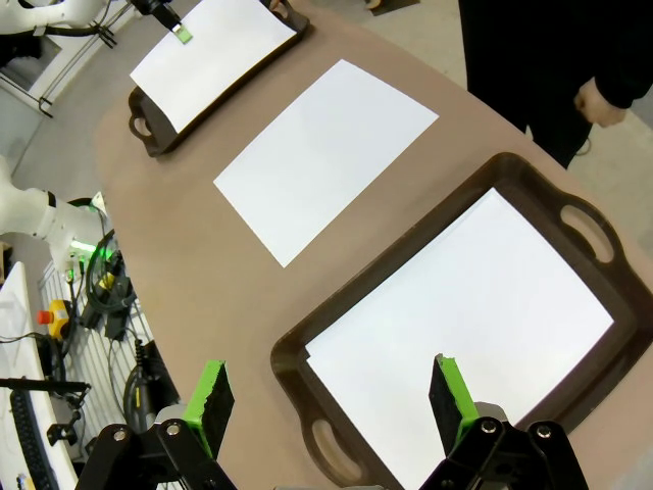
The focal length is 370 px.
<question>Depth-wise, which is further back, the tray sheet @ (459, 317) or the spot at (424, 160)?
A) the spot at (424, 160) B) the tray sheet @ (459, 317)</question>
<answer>A</answer>
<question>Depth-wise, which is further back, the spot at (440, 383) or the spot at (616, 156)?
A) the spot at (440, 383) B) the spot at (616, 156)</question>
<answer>B</answer>
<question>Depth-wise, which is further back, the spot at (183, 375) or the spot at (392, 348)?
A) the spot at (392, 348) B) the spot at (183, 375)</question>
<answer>B</answer>
